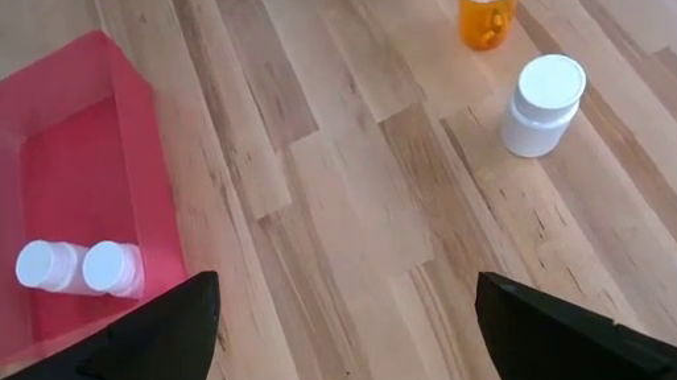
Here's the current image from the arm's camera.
**Scanning the photo bottom row first and moving up, which gets encountered earlier, the white bottle at (541, 110) or the orange bottle at (492, 24)?**
the white bottle

**Would packing the white bottle at (541, 110) away shrink the tally of items left of the gripper in the camera's view?**
no

**Moving the orange bottle at (492, 24) the least distance sideways to touch a side border, which border, right or left, would it touch?**
right

